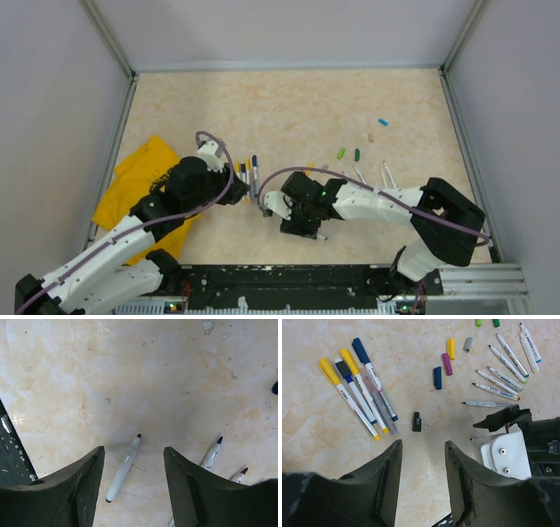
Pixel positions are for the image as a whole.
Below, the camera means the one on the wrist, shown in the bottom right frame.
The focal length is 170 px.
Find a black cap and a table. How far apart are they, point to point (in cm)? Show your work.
Black cap: pixel (416, 422), depth ≈ 28.4 cm
Table: pixel (317, 436), depth ≈ 23.7 cm
Offset across the image ≈ 14.0 cm
Depth offset = 28.4 − 23.7 = 4.7 cm
Distance = √(offset across the image² + depth offset²) = √(14.0² + 4.7²) = 14.8 cm
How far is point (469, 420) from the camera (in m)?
0.34
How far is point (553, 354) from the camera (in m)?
0.47
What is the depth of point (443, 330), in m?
0.33
